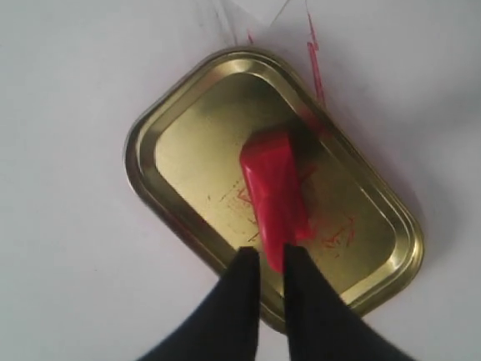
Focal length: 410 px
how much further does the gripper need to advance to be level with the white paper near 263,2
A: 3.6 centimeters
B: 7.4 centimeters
B
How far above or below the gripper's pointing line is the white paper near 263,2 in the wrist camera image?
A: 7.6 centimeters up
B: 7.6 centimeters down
A
